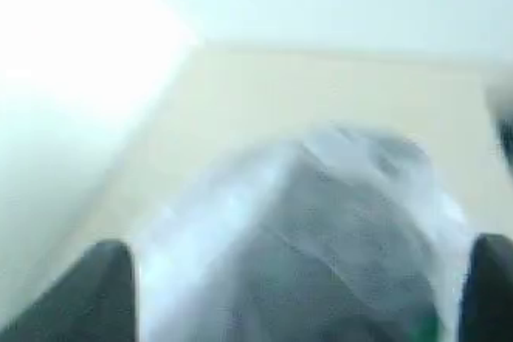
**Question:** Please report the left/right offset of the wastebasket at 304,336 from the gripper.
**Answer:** Right 0.5 cm.

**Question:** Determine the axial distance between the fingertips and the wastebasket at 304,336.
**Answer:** 25.4 cm.

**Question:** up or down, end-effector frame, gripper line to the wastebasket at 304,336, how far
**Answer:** Down 21.0 cm.

